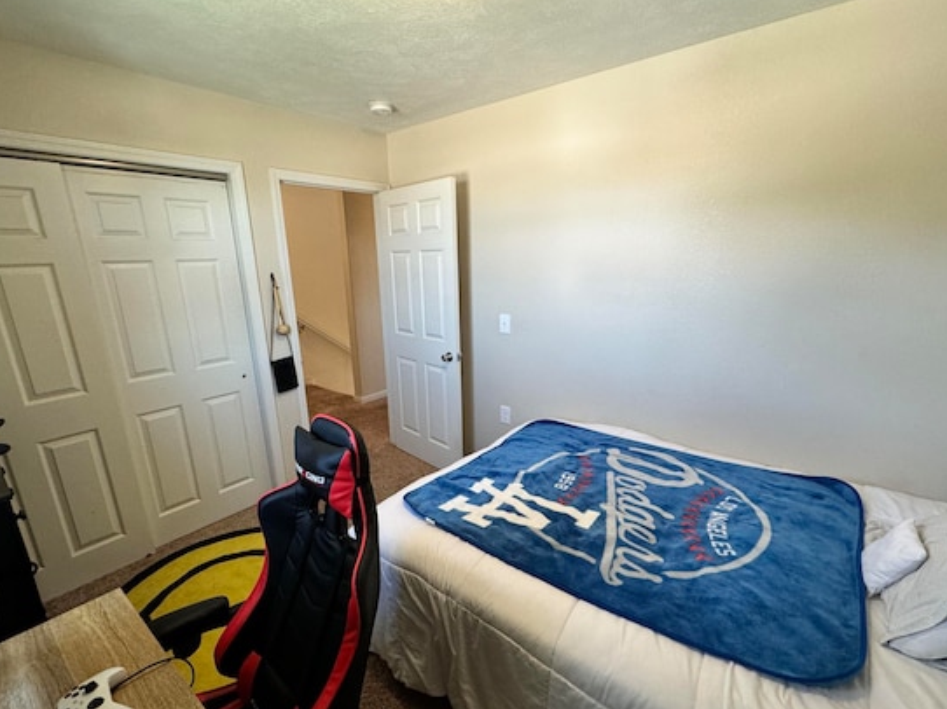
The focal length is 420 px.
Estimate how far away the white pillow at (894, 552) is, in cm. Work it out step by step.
Edge pixels: (862, 576), (921, 538)
Real span ≈ 19.5 cm
Span in the image = √((921 - 862)² + (576 - 538)²) = 70 px
Depth = focal length × real span / span in the image = 420 × 19.5 / 70 = 117.0 cm
